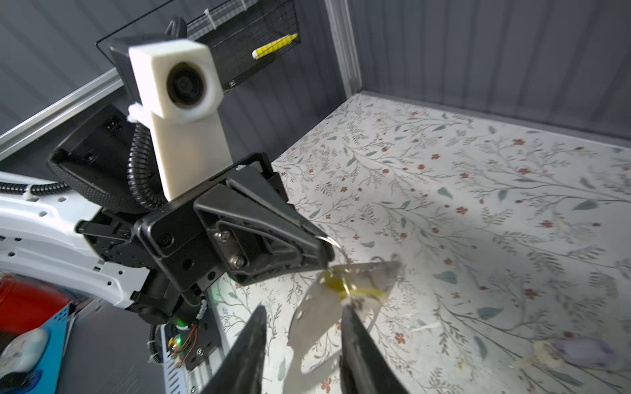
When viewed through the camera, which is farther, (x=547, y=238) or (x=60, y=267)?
(x=547, y=238)

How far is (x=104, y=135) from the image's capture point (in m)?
0.160

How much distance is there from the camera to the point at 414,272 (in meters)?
0.365

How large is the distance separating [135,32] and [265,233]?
594 mm

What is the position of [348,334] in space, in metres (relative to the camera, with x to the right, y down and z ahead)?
(0.015, 0.046, 0.077)

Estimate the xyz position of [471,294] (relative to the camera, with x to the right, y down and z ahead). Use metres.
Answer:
(0.241, 0.136, 0.320)

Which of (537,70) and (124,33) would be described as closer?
(537,70)

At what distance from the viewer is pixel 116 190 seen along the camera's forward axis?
0.168m

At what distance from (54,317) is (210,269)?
83.5cm

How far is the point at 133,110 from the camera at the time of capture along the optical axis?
5.07 inches

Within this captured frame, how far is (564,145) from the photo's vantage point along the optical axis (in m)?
0.403

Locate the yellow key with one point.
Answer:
(336,283)

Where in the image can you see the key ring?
[333, 243]

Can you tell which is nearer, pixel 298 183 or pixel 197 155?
pixel 197 155

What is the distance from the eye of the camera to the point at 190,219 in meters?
0.130

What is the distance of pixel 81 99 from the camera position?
46.5cm

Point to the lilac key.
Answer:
(581, 352)

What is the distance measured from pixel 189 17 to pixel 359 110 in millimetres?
507

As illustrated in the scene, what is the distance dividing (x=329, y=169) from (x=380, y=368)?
55.4 centimetres

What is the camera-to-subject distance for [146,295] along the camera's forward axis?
36.2cm
